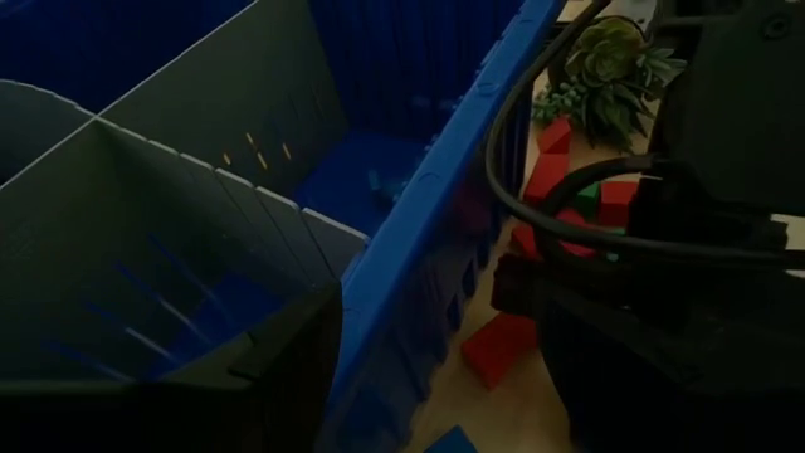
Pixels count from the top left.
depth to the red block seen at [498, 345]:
0.29 meters.
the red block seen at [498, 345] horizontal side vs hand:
Right.
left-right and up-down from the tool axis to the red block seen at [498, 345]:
Right by 0.06 meters, then down by 0.12 meters.
